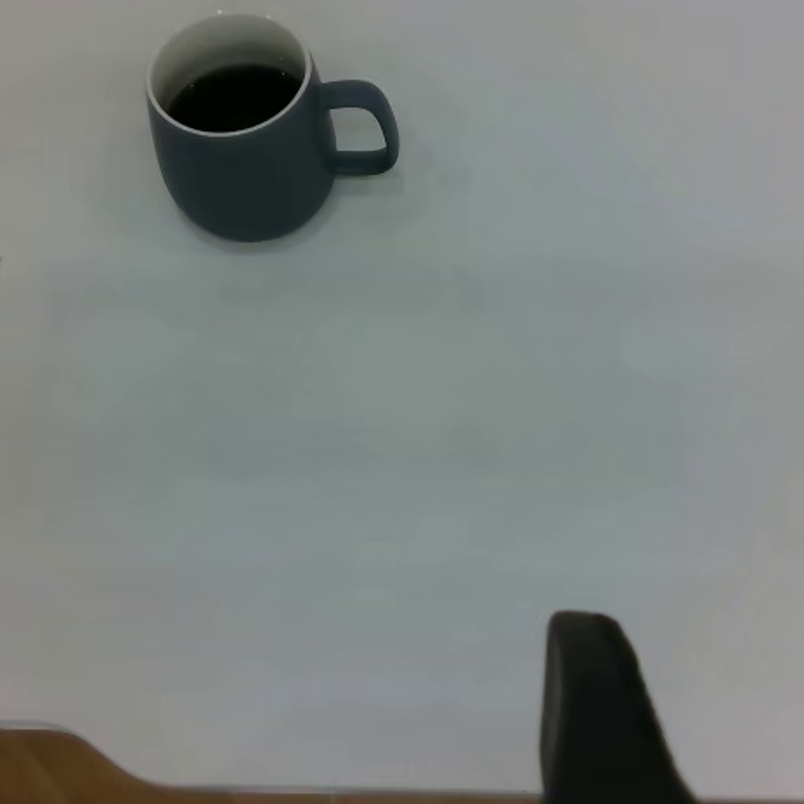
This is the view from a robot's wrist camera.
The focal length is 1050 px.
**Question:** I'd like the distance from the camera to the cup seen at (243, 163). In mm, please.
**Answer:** 529 mm

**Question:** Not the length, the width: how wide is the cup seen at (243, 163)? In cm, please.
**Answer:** 10.2 cm

